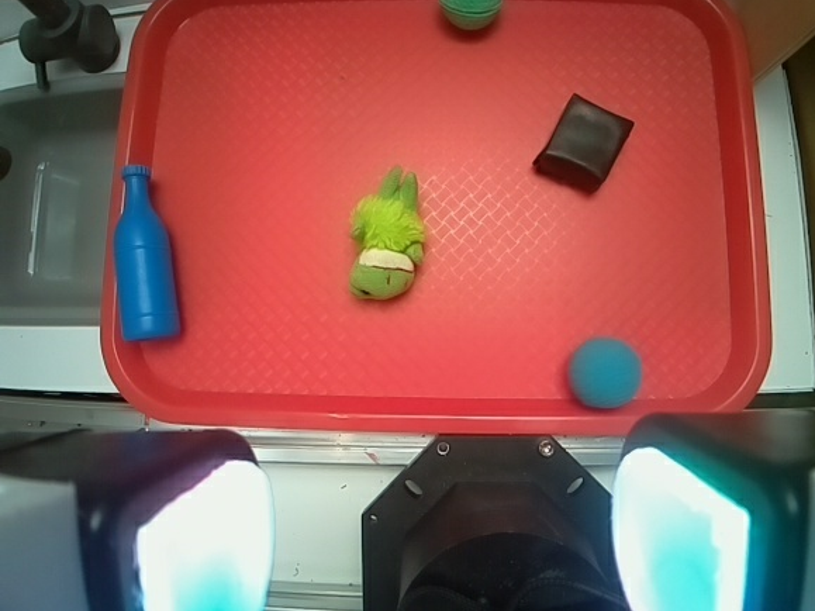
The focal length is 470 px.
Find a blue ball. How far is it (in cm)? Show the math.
Position in the image: (605, 373)
Opposite edges: (569, 373), (641, 373)
Size in the image = 641 - 569 = 72 px
Physical size: about 3.8 cm
Distance from the camera = focal length * physical size / size in the image = 470 * 3.8 / 72 = 24.8 cm
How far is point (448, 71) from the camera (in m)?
0.298
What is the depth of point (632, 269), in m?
0.284
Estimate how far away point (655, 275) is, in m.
0.284
